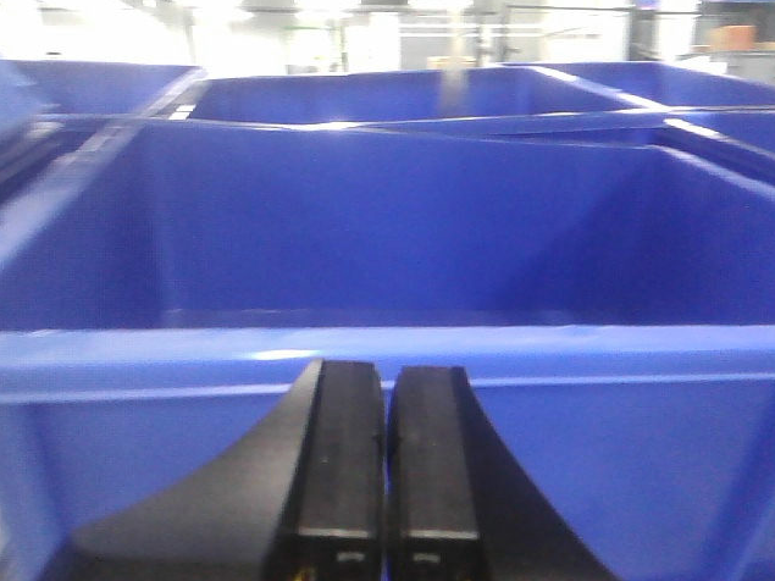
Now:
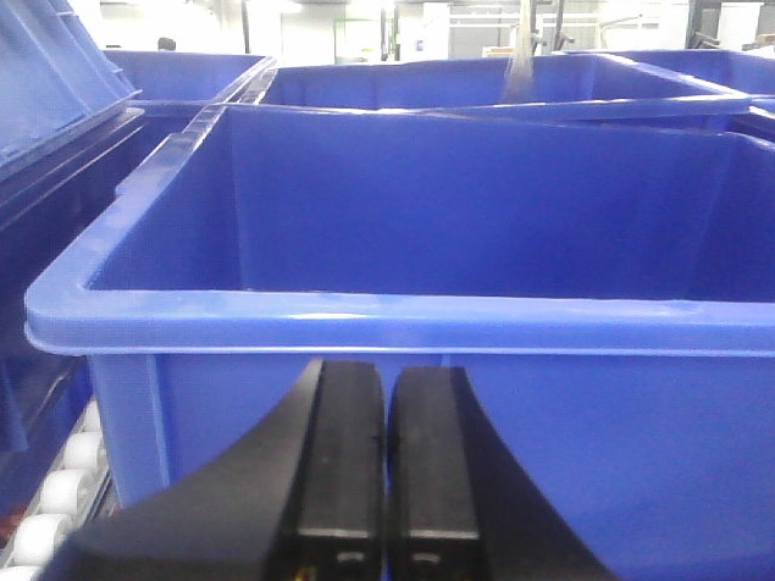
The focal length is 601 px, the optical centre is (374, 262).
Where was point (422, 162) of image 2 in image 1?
[350, 179]
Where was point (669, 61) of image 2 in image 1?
[600, 73]
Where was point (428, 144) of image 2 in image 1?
[355, 160]
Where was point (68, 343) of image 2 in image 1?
out of view
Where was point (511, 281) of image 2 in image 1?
[444, 297]
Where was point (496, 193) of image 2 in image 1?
[425, 209]
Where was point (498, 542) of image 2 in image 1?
on the gripper
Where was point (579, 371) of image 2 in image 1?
hidden
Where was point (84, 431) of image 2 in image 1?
out of view
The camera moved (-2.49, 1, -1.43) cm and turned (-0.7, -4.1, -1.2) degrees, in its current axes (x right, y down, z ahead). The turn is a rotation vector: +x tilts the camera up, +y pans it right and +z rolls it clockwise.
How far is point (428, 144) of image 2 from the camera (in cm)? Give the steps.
Same point in image 1: (355, 160)
Lens distortion: small
Corrected for the turn = (355, 160) rotated by (0.7, 4.1, 1.2) degrees = (400, 152)
Parallax in x = 400 - 428 = -28 px
Pixels from centre = 400 - 374 = 26 px
Depth = (focal length * move right - pixels from centre * move ahead) / parallax = (601 * (-2.49) - 26 * (-1.43)) / (-28) = (-1496.49 - (-37.18)) / (-28) = -1459.31 / (-28) = 52.1 cm
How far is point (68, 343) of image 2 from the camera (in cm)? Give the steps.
Same point in image 1: out of view, so can't triangulate
Depth: about 19.8 cm
